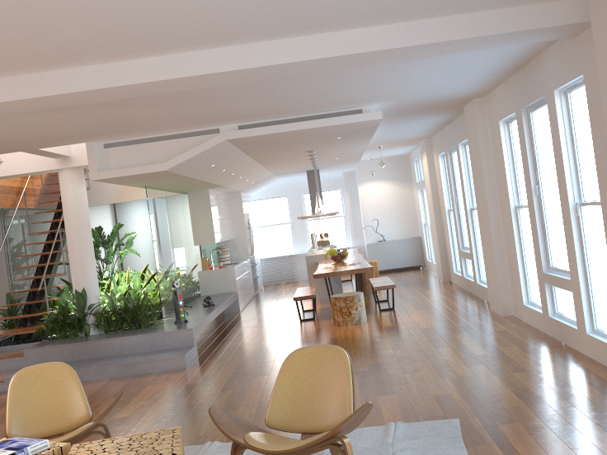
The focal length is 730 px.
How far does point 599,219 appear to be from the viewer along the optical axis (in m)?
5.88

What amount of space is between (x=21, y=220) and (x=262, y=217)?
747 centimetres

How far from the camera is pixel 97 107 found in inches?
250

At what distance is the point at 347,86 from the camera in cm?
691

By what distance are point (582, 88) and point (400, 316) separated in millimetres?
4859

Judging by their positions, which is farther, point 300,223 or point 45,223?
point 300,223

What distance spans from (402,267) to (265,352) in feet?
29.5

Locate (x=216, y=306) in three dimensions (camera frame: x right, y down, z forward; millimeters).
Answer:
(-1318, 1192, 11117)

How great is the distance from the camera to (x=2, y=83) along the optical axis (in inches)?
207

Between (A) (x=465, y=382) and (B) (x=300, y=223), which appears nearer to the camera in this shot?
(A) (x=465, y=382)

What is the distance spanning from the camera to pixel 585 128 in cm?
601

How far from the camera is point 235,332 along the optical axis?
10.7m

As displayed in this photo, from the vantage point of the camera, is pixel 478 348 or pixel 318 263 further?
pixel 318 263

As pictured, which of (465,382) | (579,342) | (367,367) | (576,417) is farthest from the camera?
(367,367)

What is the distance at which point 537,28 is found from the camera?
5108 mm

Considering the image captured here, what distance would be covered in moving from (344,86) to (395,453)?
3660 millimetres

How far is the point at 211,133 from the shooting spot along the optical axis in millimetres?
8527

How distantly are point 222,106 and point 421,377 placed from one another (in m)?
3.19

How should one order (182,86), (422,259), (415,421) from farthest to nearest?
1. (422,259)
2. (182,86)
3. (415,421)

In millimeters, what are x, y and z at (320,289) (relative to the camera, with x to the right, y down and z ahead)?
(309, 1137, 13401)

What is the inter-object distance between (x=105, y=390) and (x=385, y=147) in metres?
8.48

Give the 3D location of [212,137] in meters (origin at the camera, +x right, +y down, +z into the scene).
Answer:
(-1.06, -1.05, 8.49)

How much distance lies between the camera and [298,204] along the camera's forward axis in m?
18.3
